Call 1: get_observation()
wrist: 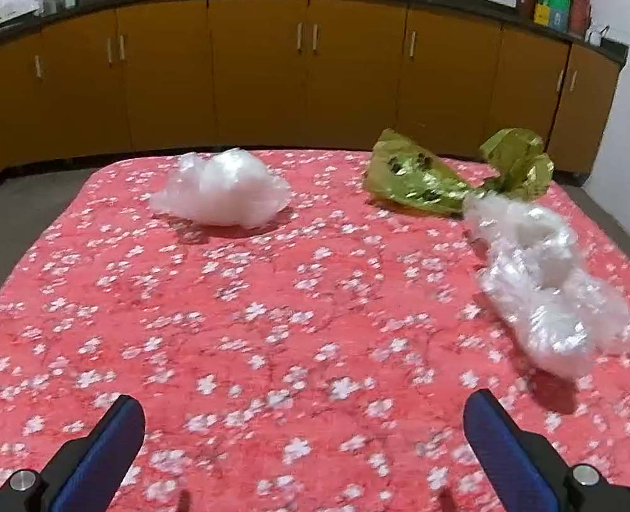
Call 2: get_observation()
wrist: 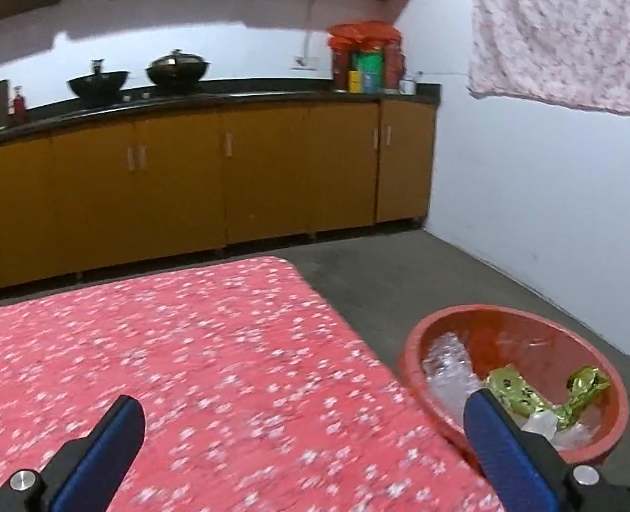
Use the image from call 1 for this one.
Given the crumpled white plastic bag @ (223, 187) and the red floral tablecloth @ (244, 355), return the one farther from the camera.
the crumpled white plastic bag
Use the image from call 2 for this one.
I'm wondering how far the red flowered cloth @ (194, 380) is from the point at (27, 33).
227.9 cm
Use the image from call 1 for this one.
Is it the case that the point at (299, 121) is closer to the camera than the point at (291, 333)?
nope
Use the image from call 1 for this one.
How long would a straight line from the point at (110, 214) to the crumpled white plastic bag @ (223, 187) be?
13.0 cm
